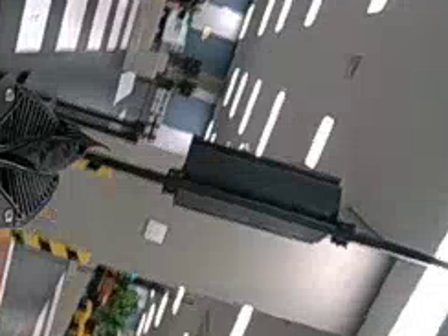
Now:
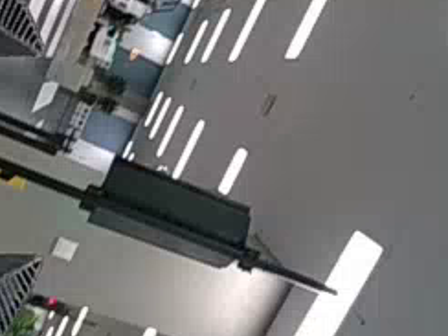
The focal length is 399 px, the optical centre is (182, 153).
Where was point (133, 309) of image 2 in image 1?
[227, 287]
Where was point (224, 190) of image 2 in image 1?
[311, 162]
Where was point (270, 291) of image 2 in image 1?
[371, 265]
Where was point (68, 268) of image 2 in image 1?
[161, 250]
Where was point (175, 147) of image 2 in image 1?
[256, 123]
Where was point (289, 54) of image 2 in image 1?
[372, 8]
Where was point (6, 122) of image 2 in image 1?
[89, 115]
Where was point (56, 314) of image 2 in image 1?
[156, 294]
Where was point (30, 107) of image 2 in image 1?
[112, 99]
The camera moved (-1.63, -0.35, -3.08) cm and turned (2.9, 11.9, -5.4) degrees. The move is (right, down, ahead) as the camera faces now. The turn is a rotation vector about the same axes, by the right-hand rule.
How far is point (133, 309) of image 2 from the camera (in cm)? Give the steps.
In image 1: (227, 287)
Lens distortion: small
Without the rotation = (227, 287) rotated by (-2.9, -11.9, 5.4) degrees = (130, 310)
Disparity in x = 130 - 133 = -3 px, too small to triangulate
Depth by eye ≈ 247.7 cm
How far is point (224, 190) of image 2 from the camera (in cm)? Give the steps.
In image 1: (311, 162)
Lens distortion: small
Without the rotation = (311, 162) rotated by (-2.9, -11.9, 5.4) degrees = (222, 189)
Disparity in x = 222 - 224 = -2 px, too small to triangulate
Depth by eye ≈ 439.0 cm
